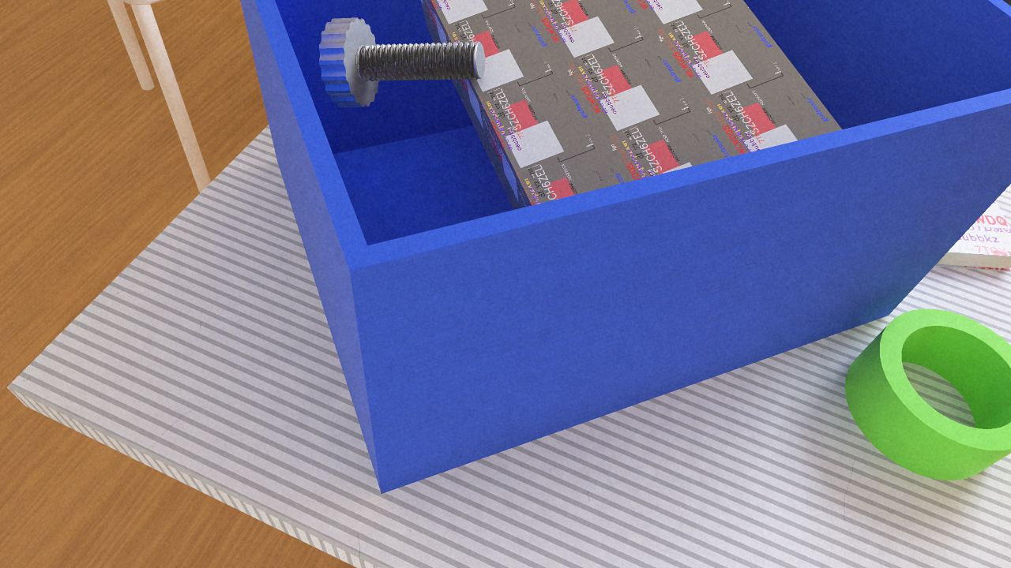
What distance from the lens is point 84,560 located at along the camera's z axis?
1031 mm

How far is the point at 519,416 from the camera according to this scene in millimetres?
414

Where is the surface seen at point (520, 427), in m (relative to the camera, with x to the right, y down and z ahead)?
(0.009, 0.087, 0.429)

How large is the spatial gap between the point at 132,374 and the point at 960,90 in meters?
0.550

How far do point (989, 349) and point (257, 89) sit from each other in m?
1.597

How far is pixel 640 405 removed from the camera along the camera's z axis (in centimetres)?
47.7

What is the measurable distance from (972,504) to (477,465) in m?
0.320

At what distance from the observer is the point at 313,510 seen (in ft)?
1.364

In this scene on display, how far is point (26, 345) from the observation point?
1.228 m

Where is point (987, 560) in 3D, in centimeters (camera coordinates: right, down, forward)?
(29.6, 17.0, 43.4)

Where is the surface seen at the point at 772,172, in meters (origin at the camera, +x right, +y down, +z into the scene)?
(0.117, -0.049, 0.310)

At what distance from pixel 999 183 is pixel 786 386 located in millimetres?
180

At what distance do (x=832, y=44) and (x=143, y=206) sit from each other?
1.342 m

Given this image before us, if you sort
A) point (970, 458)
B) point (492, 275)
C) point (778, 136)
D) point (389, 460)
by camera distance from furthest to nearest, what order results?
point (970, 458) > point (389, 460) > point (778, 136) > point (492, 275)

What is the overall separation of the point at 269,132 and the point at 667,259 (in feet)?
1.320

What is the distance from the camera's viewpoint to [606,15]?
0.402 metres

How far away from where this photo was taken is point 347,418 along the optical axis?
0.452m

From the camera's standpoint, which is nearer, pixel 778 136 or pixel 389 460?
pixel 778 136

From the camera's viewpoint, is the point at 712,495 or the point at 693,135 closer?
the point at 693,135

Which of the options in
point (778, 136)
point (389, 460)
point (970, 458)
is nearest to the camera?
point (778, 136)

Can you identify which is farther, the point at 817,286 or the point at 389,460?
the point at 817,286

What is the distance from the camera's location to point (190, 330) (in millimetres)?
480

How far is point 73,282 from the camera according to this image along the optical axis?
1314 mm
